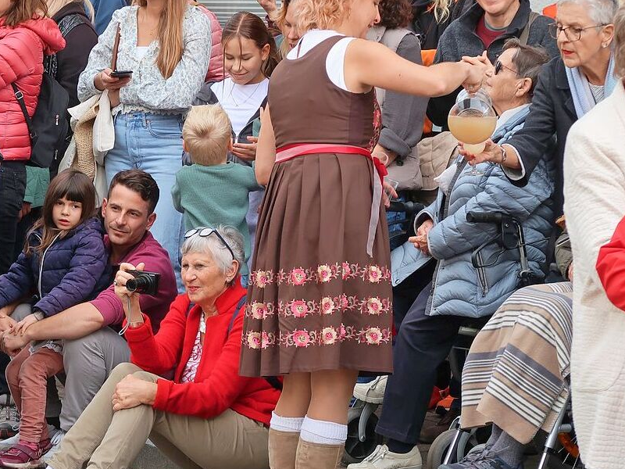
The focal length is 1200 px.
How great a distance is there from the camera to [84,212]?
6.32m

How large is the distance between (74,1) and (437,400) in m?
3.41

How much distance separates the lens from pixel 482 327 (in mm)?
5163

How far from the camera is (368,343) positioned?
4.12 meters

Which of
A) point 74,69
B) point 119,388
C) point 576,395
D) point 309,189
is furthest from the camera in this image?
point 74,69

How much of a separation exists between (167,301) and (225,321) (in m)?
0.97

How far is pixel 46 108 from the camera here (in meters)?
7.17

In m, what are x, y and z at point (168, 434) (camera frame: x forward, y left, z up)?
(5.05, 0.60, -0.84)

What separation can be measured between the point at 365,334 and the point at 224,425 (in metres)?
1.20

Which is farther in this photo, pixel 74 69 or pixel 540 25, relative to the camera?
pixel 74 69

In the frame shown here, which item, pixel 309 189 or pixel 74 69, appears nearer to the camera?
pixel 309 189

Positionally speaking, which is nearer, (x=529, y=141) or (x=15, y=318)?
(x=529, y=141)

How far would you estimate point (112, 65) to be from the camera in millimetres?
6926

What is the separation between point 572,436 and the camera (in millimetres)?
5010

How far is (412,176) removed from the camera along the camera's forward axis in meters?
5.87

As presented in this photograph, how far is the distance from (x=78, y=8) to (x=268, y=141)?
3.58 metres

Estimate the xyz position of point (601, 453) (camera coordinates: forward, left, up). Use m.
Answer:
(3.33, -0.81, -0.61)

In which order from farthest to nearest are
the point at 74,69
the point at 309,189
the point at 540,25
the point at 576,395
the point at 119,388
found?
1. the point at 74,69
2. the point at 540,25
3. the point at 119,388
4. the point at 309,189
5. the point at 576,395

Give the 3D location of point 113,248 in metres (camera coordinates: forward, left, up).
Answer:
(6.27, 1.04, -0.07)

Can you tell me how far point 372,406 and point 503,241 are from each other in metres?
1.14

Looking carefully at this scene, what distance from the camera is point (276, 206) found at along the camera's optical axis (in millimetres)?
4195

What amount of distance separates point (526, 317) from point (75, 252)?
261 cm

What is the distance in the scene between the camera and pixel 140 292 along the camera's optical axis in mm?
5208
